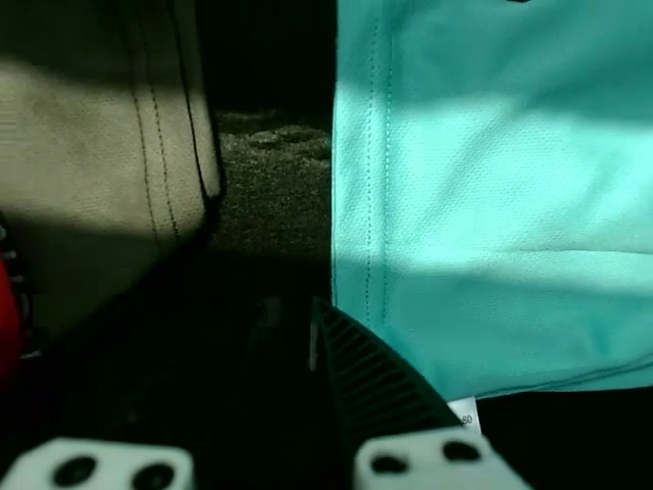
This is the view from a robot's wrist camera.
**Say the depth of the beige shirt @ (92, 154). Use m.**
0.148

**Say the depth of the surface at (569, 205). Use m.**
0.156

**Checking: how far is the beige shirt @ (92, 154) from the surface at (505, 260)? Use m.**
0.141

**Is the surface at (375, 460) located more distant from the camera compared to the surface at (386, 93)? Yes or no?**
no

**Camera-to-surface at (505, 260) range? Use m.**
0.160

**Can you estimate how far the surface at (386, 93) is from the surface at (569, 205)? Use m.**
0.073

